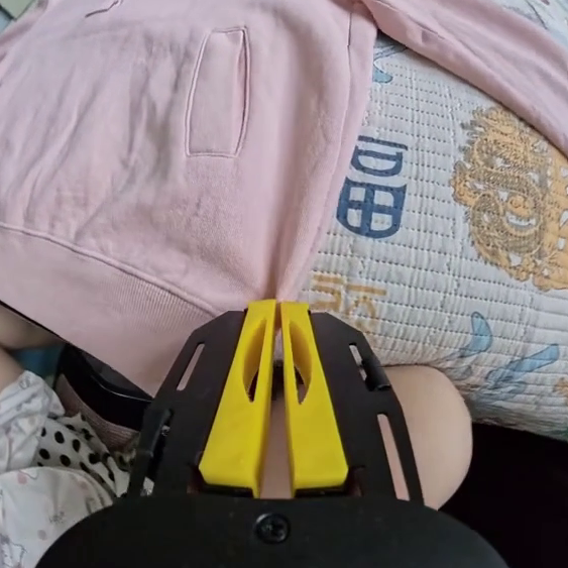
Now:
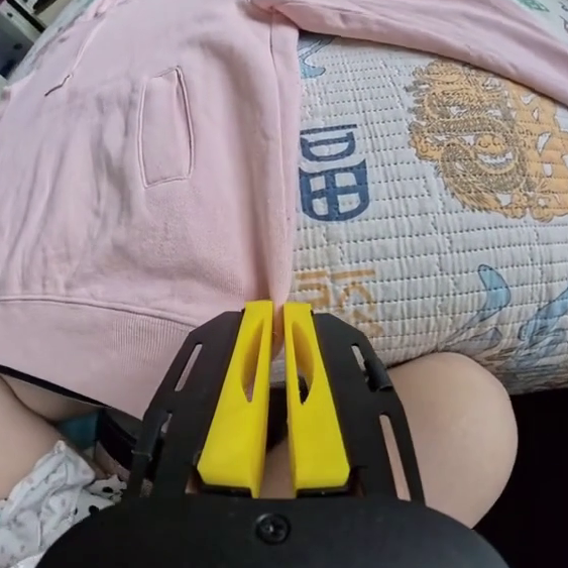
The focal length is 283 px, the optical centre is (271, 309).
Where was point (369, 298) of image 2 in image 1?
[374, 313]
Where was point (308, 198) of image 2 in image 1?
[344, 205]
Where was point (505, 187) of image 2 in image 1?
[520, 249]
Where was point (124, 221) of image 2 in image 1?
[155, 183]
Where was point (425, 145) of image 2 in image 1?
[463, 188]
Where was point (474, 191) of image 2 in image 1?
[492, 245]
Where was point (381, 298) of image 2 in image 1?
[384, 316]
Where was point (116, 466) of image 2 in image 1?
[81, 404]
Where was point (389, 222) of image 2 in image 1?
[412, 252]
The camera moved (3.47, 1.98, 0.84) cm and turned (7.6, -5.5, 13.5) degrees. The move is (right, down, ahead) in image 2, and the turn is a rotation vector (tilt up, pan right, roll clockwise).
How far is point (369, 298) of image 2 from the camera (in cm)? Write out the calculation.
Match in image 1: (374, 313)
Lens distortion: small
Corrected for the turn = (374, 313) rotated by (-7.6, 5.5, -13.5) degrees = (409, 323)
Parallax in x = 409 - 369 = 40 px
Pixels from centre = 409 - 271 = 138 px
Depth = (focal length * move right - pixels from centre * move ahead) / parallax = (283 * 3.47 - 138 * 0.84) / 40 = (982.01 - 115.92) / 40 = 866.09 / 40 = 21.7 cm
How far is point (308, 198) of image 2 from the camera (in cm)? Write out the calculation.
Match in image 1: (344, 205)
Lens distortion: small
Corrected for the turn = (344, 205) rotated by (-7.6, 5.5, -13.5) degrees = (348, 227)
Parallax in x = 348 - 308 = 40 px
Pixels from centre = 348 - 271 = 77 px
Depth = (focal length * move right - pixels from centre * move ahead) / parallax = (283 * 3.47 - 77 * 0.84) / 40 = (982.01 - 64.68) / 40 = 917.33 / 40 = 22.9 cm
